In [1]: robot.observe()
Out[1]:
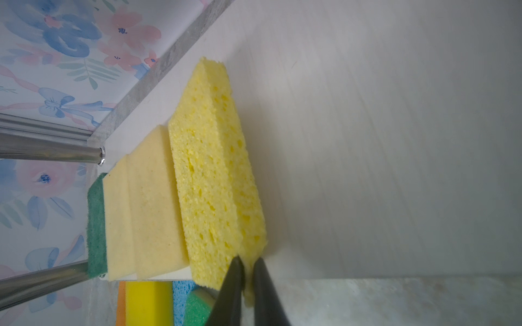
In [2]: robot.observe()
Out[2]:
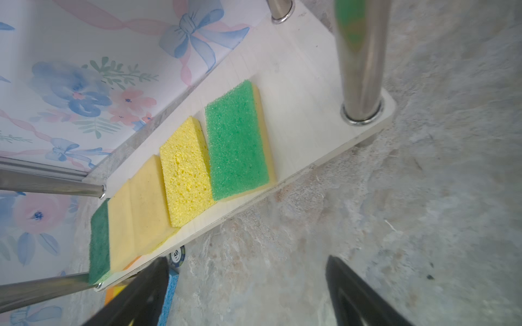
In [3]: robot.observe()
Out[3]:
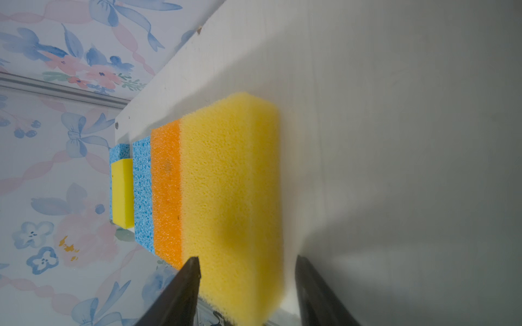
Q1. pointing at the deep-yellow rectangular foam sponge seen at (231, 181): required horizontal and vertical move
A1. 0.3 inches left and 1.4 inches up

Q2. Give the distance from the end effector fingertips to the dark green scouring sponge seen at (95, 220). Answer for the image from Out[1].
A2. 9.7 inches

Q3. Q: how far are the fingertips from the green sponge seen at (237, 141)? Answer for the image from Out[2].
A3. 5.1 inches

